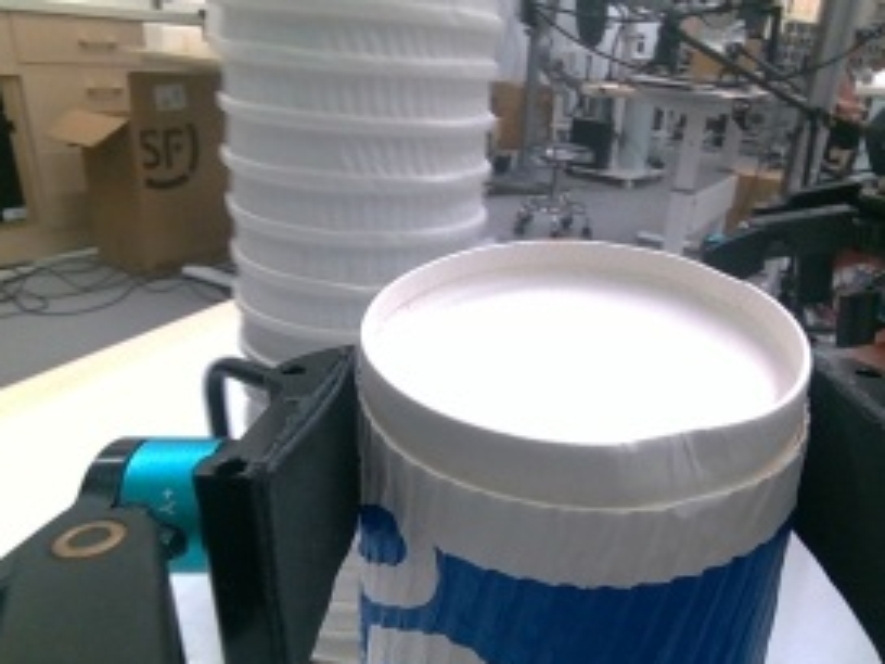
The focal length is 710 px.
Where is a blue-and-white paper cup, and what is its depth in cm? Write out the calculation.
Pixel: (587, 372)
Edges: (366, 511), (789, 511)
Size in pixels = 789 − 366 = 423 px
True size ≈ 5.2 cm
Distance from the camera = focal length × true size ÷ size in pixels = 710 × 5.2 ÷ 423 = 8.7 cm
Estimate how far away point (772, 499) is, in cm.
8.3
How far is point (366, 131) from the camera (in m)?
0.176
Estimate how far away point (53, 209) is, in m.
2.460
